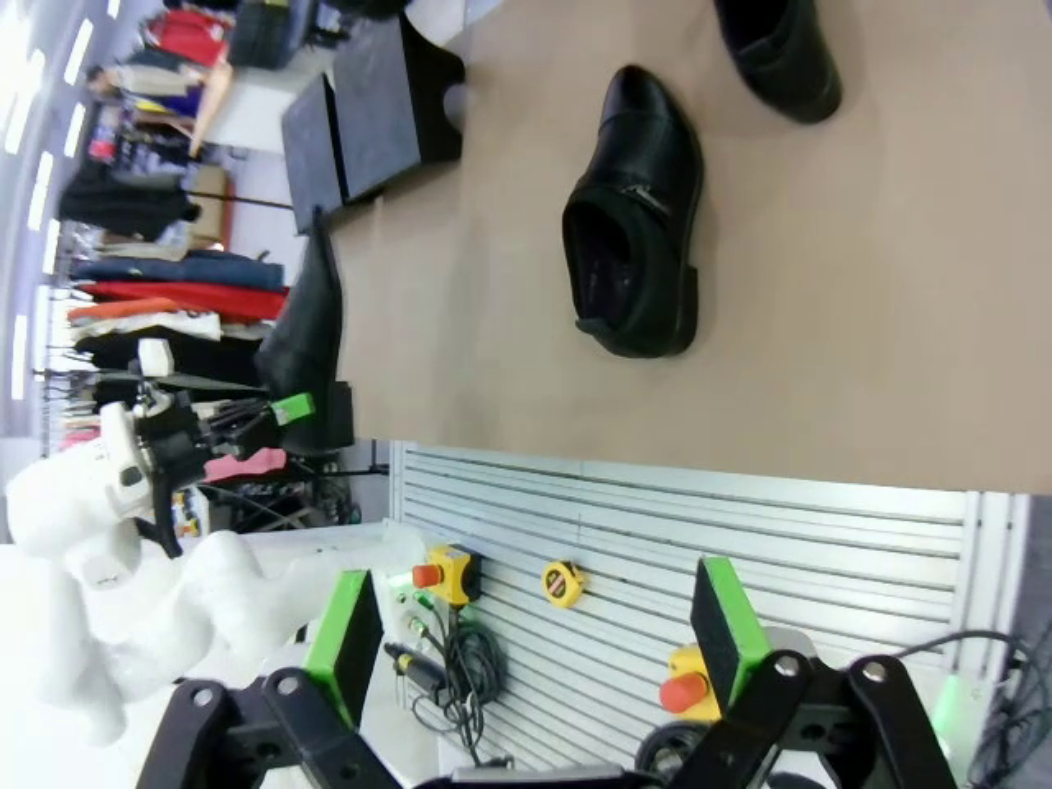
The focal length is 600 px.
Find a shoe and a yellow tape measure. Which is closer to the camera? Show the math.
Shoe: at (633, 201), depth ≈ 43.0 cm
Yellow tape measure: at (564, 582), depth ≈ 77.2 cm
Depths: 43.0 < 77.2
Answer: shoe
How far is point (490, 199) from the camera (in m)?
0.69
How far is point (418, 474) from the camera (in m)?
1.08
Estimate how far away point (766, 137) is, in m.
0.42
